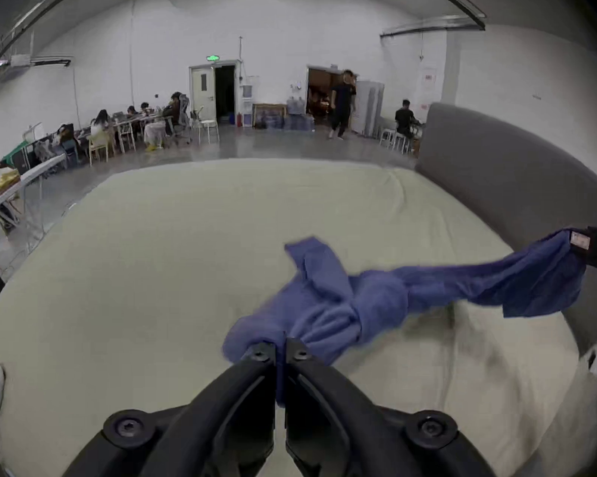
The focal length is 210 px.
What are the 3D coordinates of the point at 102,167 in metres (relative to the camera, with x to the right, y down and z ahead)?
(-3.698, -1.436, 2.744)

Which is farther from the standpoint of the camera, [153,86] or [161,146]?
[153,86]

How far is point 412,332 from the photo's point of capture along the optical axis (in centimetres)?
33.7

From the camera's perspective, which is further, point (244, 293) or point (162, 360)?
point (244, 293)

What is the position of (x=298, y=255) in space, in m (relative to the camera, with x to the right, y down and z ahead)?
(0.000, 0.037, 0.470)

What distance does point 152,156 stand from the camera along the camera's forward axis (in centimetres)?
308.8

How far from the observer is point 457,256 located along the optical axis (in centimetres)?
54.7

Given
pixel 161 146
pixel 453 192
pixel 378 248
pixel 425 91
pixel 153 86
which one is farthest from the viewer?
pixel 425 91

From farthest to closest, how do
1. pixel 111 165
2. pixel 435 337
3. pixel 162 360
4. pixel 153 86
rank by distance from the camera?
1. pixel 153 86
2. pixel 111 165
3. pixel 435 337
4. pixel 162 360

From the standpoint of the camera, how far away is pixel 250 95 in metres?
5.198

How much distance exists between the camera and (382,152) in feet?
14.502

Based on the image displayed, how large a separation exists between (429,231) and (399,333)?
0.448 m

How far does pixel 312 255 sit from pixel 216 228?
282 millimetres

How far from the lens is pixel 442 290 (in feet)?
1.080

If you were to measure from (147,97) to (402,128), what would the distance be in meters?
7.260

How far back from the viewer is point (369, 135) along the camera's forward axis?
589.3cm

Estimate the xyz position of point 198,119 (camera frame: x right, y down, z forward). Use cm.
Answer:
(-276.3, -347.5, 503.6)

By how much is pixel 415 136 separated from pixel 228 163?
5248mm

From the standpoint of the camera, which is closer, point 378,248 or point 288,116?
point 378,248

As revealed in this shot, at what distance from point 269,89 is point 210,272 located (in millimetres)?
6752

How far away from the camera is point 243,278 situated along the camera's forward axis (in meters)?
0.414

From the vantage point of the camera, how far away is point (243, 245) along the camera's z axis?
49.8cm

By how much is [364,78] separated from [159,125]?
6267 millimetres
